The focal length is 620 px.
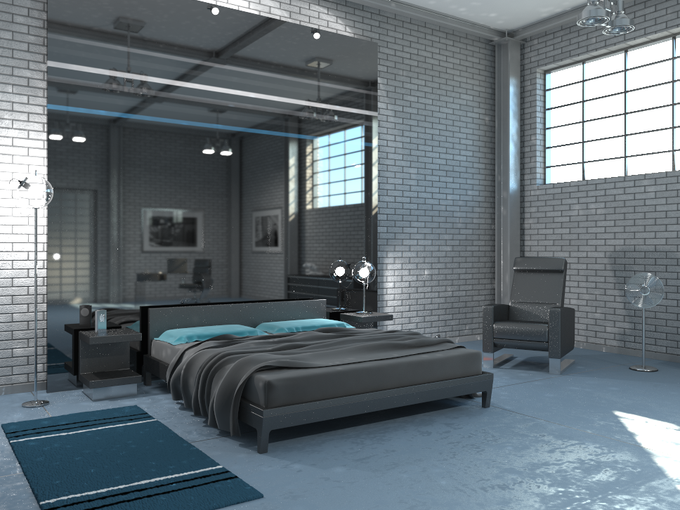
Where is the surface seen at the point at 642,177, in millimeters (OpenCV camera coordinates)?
(3316, -852, 6827)

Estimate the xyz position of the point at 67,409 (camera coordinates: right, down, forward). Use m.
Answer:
(-2.00, 1.13, 4.59)

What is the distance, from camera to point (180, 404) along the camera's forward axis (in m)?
4.74

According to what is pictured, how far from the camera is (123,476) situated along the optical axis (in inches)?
126

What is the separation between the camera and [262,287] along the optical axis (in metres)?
6.19

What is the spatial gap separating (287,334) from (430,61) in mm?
4249

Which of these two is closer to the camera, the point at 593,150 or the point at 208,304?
the point at 208,304

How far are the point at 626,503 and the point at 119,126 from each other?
15.4 feet

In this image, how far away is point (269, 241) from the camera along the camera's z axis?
6229mm

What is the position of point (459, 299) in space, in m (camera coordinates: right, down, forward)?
(1.51, 0.57, 7.92)

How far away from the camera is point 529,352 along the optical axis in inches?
280

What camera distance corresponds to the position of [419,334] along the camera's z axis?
5.18 metres

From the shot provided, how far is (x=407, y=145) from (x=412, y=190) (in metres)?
0.55

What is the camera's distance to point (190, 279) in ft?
18.9

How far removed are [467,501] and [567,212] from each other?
5.45 metres

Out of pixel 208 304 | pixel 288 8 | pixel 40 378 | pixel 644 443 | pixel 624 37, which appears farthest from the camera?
pixel 624 37

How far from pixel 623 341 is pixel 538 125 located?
2.89 meters

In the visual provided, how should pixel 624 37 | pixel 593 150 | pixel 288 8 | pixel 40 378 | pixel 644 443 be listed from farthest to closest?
1. pixel 593 150
2. pixel 624 37
3. pixel 288 8
4. pixel 40 378
5. pixel 644 443

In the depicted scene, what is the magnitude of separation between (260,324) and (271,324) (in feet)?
0.60

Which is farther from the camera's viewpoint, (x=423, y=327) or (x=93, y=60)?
(x=423, y=327)

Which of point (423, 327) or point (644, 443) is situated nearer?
point (644, 443)

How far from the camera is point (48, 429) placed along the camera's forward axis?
4.02 meters

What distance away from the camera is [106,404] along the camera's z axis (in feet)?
15.6
